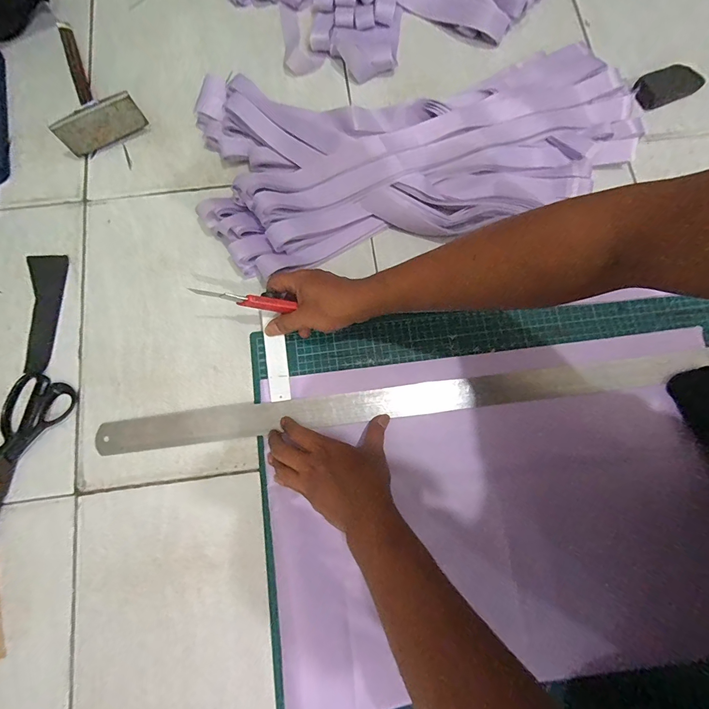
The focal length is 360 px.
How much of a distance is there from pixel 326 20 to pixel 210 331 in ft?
1.704

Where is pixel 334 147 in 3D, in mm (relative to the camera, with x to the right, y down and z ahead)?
(-28, -287, 493)

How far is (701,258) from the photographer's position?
0.725 ft

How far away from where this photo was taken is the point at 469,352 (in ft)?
1.530

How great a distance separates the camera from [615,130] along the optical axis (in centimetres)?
50.7

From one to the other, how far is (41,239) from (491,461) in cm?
66.7

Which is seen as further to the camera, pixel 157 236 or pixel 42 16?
pixel 42 16

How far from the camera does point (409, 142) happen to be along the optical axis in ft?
1.591

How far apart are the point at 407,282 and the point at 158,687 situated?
49.5 centimetres

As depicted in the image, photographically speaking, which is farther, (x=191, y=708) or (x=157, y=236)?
(x=157, y=236)

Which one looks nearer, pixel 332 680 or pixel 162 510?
pixel 332 680

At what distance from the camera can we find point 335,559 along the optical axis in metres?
0.397

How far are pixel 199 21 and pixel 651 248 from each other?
28.89 inches

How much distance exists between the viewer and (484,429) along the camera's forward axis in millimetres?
439

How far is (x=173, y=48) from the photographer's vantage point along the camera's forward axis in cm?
57.1

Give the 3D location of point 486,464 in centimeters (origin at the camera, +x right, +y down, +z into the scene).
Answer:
(16.1, 13.4, 43.3)

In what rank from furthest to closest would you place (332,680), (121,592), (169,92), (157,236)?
(169,92)
(157,236)
(121,592)
(332,680)

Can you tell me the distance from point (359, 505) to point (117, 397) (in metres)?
0.336

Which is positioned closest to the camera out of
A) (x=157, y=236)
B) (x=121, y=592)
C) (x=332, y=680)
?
(x=332, y=680)

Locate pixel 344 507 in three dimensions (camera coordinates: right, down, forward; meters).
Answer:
(-0.010, 0.146, 0.341)

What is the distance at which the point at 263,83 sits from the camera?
1.845ft

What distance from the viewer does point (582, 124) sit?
51.8 cm

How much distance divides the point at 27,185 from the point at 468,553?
2.520 feet
